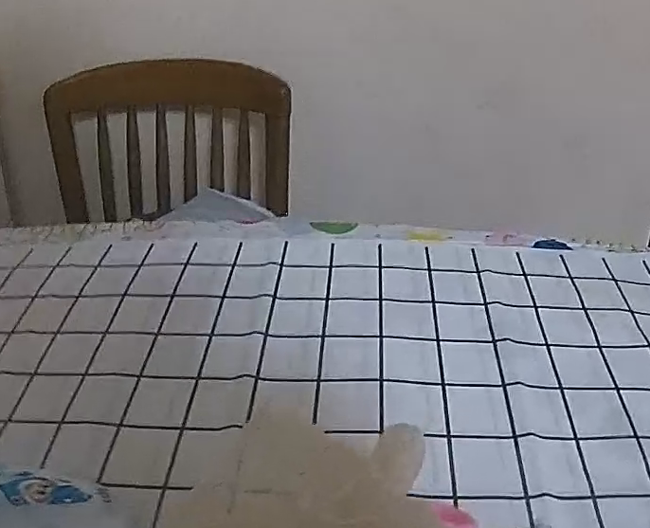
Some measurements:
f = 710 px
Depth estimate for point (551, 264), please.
Depth: 0.56m.

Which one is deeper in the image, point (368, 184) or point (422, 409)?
Farther: point (368, 184)

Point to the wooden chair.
(156, 139)

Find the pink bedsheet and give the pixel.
I can't tell, because I don't see any pink bedsheet.

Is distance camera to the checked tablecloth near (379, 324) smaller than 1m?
Yes

